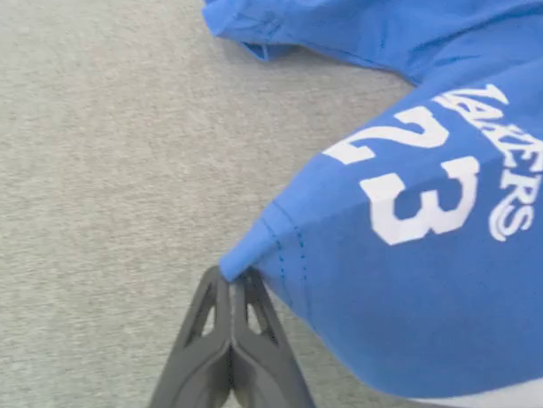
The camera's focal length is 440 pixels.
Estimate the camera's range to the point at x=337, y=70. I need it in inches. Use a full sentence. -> The depth of the point at x=337, y=70 is 8.6 inches.
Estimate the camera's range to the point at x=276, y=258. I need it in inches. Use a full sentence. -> The depth of the point at x=276, y=258 is 4.0 inches.
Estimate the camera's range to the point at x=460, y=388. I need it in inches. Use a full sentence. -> The depth of the point at x=460, y=388 is 5.1 inches.
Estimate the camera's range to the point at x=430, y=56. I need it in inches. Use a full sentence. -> The depth of the point at x=430, y=56 is 8.1 inches.
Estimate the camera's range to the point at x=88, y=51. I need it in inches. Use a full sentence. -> The depth of the point at x=88, y=51 is 9.1 inches.
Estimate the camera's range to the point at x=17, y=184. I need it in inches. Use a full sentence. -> The depth of the point at x=17, y=184 is 7.2 inches.
